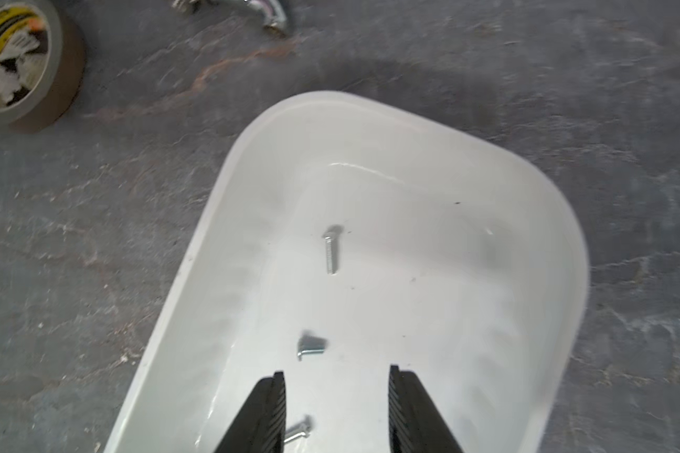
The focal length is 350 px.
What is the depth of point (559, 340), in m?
0.134
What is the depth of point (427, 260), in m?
0.207
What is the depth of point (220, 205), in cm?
16.8
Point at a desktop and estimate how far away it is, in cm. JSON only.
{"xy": [658, 62], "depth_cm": 20.4}
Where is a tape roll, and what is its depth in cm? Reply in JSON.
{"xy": [15, 62], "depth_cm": 27.8}
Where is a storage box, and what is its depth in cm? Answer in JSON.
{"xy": [571, 236], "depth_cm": 13.9}
